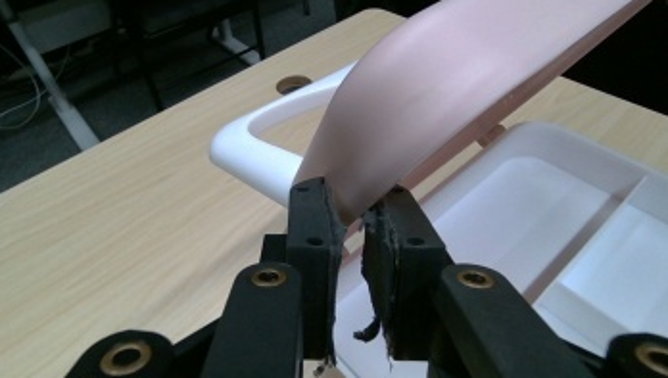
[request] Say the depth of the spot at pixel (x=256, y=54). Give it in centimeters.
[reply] Maybe 186 centimeters.
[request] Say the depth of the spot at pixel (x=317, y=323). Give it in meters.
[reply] It's roughly 0.08 meters from the lens.
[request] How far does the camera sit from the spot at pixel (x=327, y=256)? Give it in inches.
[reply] Close to 3 inches.
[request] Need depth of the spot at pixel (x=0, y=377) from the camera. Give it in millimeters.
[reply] Its depth is about 306 millimeters.
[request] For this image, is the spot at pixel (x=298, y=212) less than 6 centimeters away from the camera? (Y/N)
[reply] N
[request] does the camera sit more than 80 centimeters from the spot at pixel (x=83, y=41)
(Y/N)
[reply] Y
